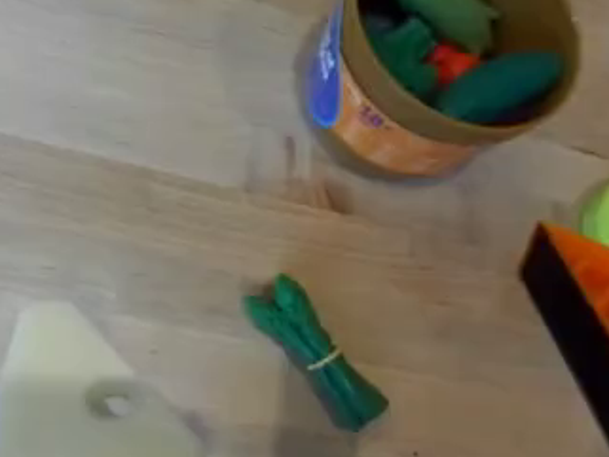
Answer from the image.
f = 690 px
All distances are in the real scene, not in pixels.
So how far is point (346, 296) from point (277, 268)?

It's about 48mm.

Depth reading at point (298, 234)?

Depth: 453mm.

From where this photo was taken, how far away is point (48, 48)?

About 442mm.

